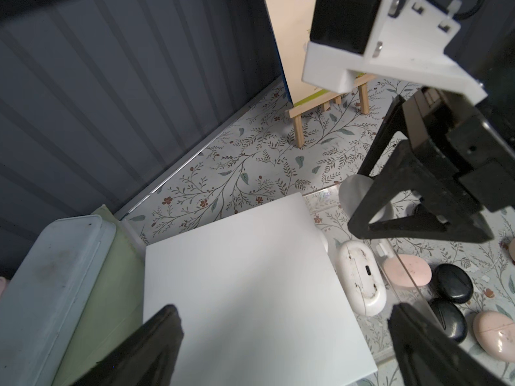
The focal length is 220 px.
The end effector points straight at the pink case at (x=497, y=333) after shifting 9.8 inches right and 6.5 inches down.
